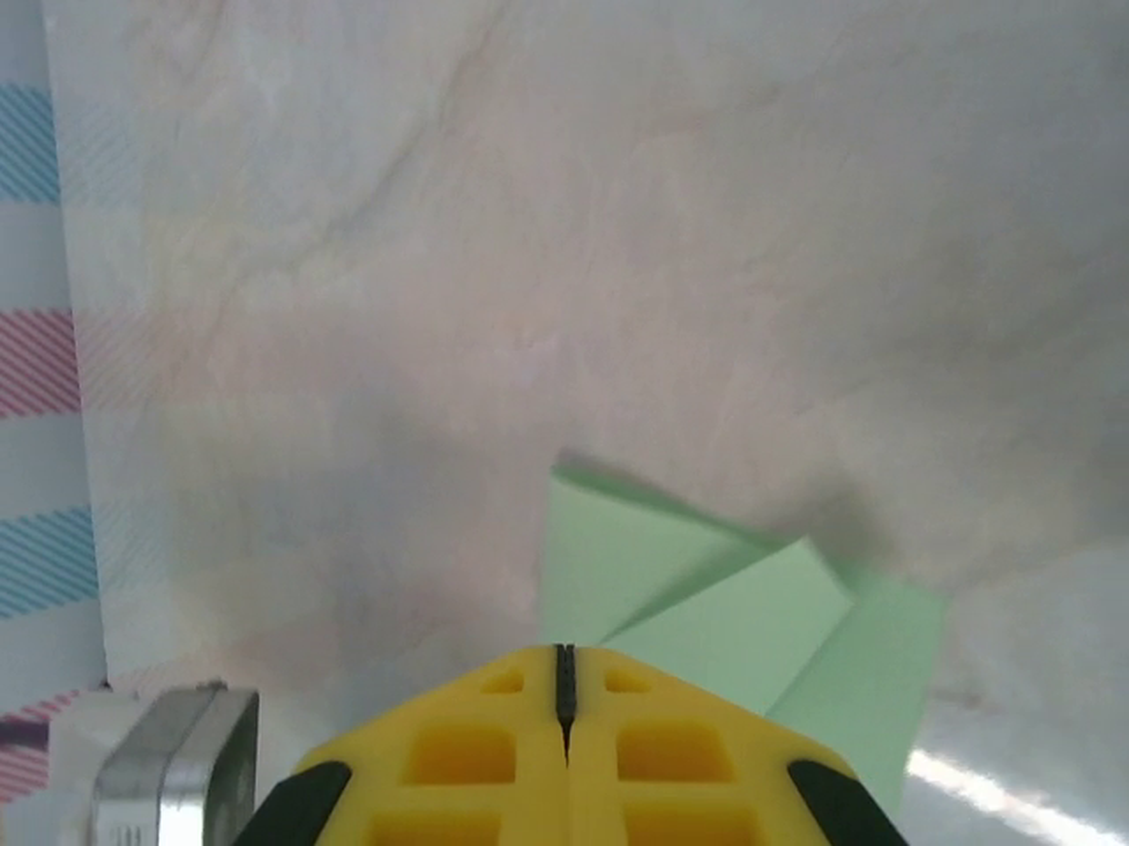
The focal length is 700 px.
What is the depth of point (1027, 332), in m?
0.107
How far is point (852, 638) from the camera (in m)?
0.133
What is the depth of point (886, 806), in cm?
13.2
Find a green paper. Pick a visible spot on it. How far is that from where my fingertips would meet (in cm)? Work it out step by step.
Where the fingertips would meet: pixel (567, 686), depth: about 9.3 cm
Green paper: pixel (747, 633), depth: about 14.9 cm
Ahead = object depth - fingertip depth = 14.9 - 9.3 = 5.6 cm
Right of the fingertips: about 4.0 cm
Down from the fingertips: about 1.0 cm
Total distance = sqrt(ahead^2 + right^2 + down^2) = sqrt(5.6^2 + 4.0^2 + 1.0^2) = 7.0 cm
